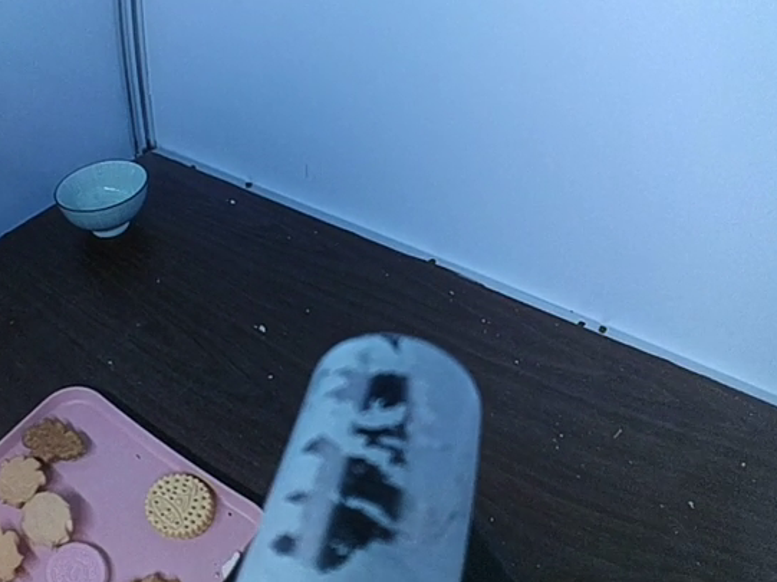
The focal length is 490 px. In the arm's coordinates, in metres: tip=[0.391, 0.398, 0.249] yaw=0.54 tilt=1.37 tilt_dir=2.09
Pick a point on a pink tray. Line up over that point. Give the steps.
Pink tray: at (104, 487)
Where the gripper would land: below the picture
Gap right in the picture ≈ -0.172 m
Gap up in the picture ≈ 0.089 m
Picture right, in the arm's axes = (cos(yaw), sin(yaw)) = (cos(0.54), sin(0.54)) = (0.858, 0.514)
Picture up, in the arm's axes = (-sin(yaw), cos(yaw)) = (-0.514, 0.858)
Move = gap right × picture right + gap up × picture up = -0.172 × (0.858, 0.514) + 0.089 × (-0.514, 0.858) = (-0.193, -0.012) m
New position = tip + move = (0.391, 0.398) + (-0.193, -0.012) = (0.198, 0.386) m
Distance to move = √((-0.193)² + (-0.012)²) = 0.193 m
Lined up already (within 0.02 m)? 0.193 ≥ 0.02, so no
